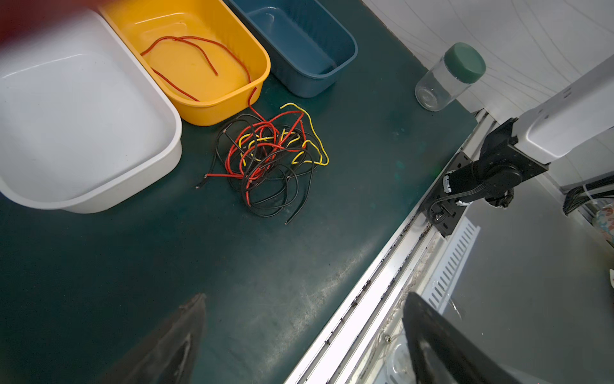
Which of the surface at 192,161 and the surface at 370,29 is at the greater distance from the camera? Return JSON. -> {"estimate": "surface at 370,29"}
Guess how far the surface at 463,193 is from the lens. In cm, please. Round it. Return JSON. -> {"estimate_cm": 36}
Say the depth of the surface at 428,290. In cm, please. Round it. Return JSON. -> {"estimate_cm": 35}
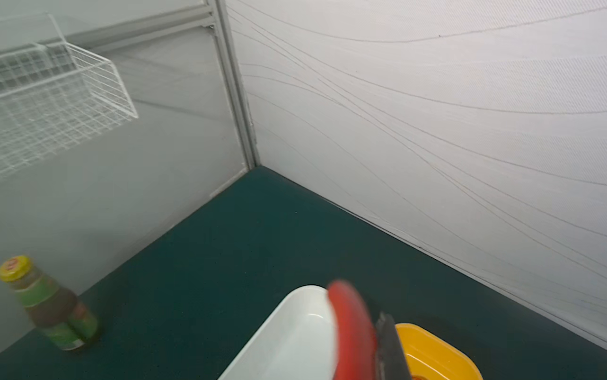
Which of the surface at 165,308 and the surface at 183,155 is at the greater distance from the camera? Return JSON. -> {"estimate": "surface at 183,155"}
Guess how far the surface at 123,246 is from the lens. In cm, please. Round it. Return JSON. -> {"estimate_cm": 79}
Say the depth of the surface at 337,206. In cm, please. Round it. Return JSON. -> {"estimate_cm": 80}
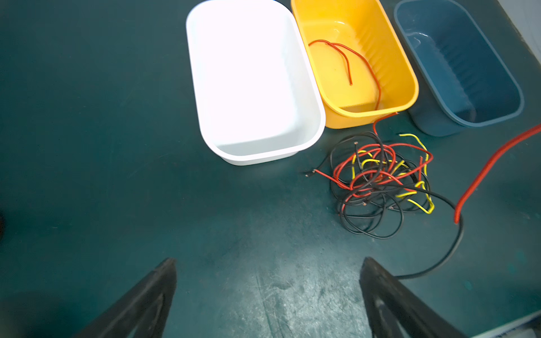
Which of the surface at 367,60 and the surface at 204,41 is at the greater distance from the camera? Return JSON. -> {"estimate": "surface at 367,60"}
Guess how far the surface at 473,195 is from the lens. In cm, please. Round it. Return JSON. -> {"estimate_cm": 32}
Say the depth of the surface at 415,91. In cm, please. Round it. Return JSON. -> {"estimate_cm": 29}
